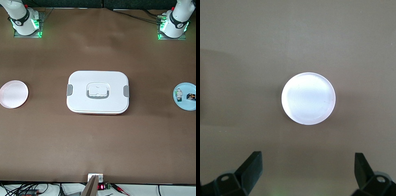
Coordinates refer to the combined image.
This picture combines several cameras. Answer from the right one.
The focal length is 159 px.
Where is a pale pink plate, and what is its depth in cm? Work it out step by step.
Position in the image: (308, 98)
Edge pixels: (281, 98), (335, 98)
Span in the image = 335 − 281 = 54 px
True span ≈ 18.7 cm
Distance from the camera = focal length × true span ÷ span in the image = 159 × 18.7 ÷ 54 = 55.1 cm
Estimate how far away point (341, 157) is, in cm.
62.0
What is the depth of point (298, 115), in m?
0.569
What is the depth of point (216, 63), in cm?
51.7
